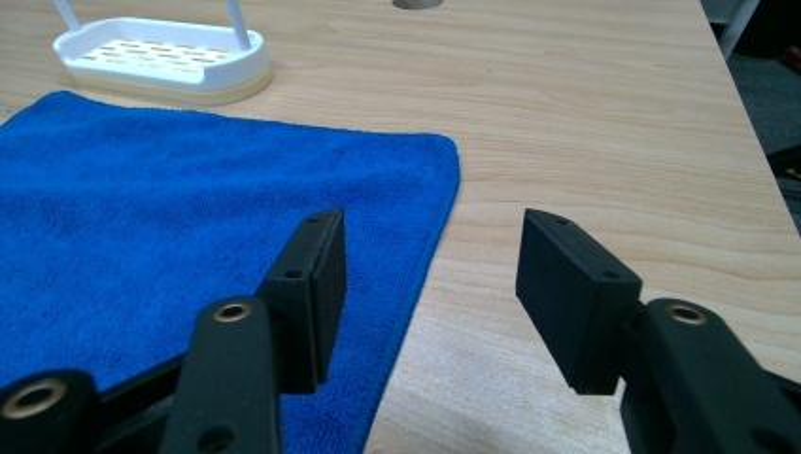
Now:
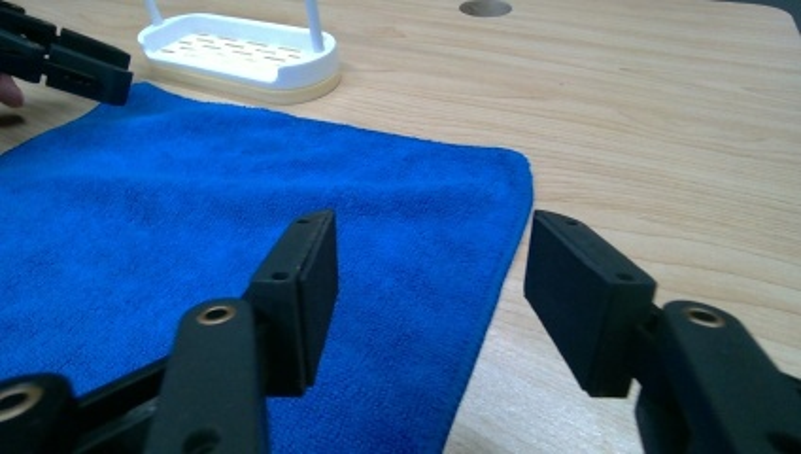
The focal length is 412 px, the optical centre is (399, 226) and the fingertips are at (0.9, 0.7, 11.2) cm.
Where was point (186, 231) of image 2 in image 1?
[109, 238]
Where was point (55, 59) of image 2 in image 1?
out of view
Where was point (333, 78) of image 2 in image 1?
[264, 76]
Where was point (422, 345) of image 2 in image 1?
[349, 328]
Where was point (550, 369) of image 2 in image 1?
[475, 339]
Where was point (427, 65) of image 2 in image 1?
[360, 59]
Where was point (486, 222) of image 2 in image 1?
[414, 205]
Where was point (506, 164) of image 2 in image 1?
[433, 148]
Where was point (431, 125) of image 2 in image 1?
[362, 117]
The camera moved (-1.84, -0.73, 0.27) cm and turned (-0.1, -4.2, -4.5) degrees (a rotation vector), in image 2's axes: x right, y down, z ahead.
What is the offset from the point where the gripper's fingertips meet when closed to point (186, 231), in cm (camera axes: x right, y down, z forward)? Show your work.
Same point in image 1: (109, 238)
Lens distortion: small
Corrected for the turn = (109, 238) rotated by (0.1, 4.2, 4.5) degrees = (152, 216)
Shift in x = 152 − 186 = -34 px
Pixels from centre = 152 − 399 = -247 px
Depth = (focal length × move right − pixels from centre × move ahead) ÷ shift = (412 × (-1.84) − (-247) × 0.27) ÷ (-34) = (-758.08 − (-66.69)) ÷ (-34) = -691.39 ÷ (-34) = 20.3 cm
Right of the camera = (x − centre x) × depth ÷ focal length = (186 − 399) × 20.3 ÷ 412 = -10.5 cm
Down from the camera = (y − centre y) × depth ÷ focal length = (231 − 226) × 20.3 ÷ 412 = 0.2 cm
Offset = (right, down, depth) − fingertips = (-10.5, 0.2, 20.3) − (0.9, 0.7, 11.2) = (-11.4, -0.5, 9.1) cm
Between the fingers? no
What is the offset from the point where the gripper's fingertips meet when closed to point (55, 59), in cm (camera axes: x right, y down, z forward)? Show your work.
Same point in image 1: out of view, so can't triangulate
Depth by eye ≈ 23.1 cm
Right of the camera ≈ -19.5 cm
Down from the camera ≈ -9.5 cm
Offset = (right, down, depth) − fingertips = (-19.5, -9.5, 23.1) − (0.9, 0.7, 11.2) = (-20.4, -10.2, 11.9) cm
Between the fingers? no
